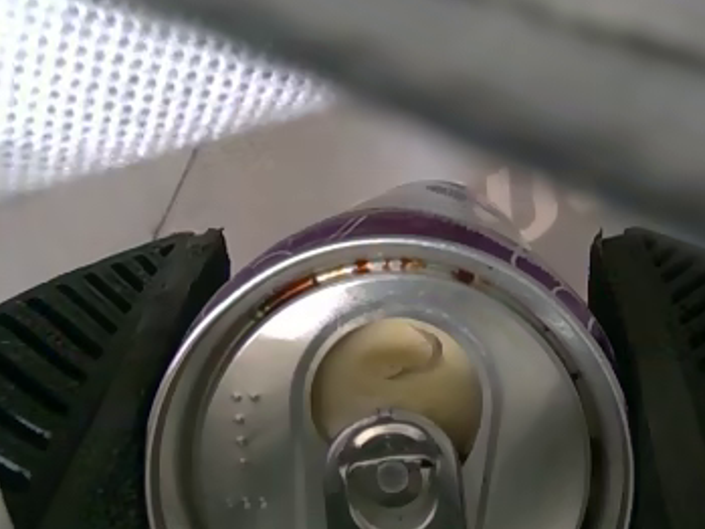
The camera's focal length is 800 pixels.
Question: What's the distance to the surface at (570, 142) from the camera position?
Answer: Close to 261 millimeters.

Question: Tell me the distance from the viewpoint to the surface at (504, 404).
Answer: I'd estimate 90 millimeters.

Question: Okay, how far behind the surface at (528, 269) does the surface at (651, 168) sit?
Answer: It's 168 millimeters deeper.

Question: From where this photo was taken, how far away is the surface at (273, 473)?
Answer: Roughly 92 millimeters from the viewpoint.

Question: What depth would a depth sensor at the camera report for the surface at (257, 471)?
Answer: I'd estimate 93 millimeters.

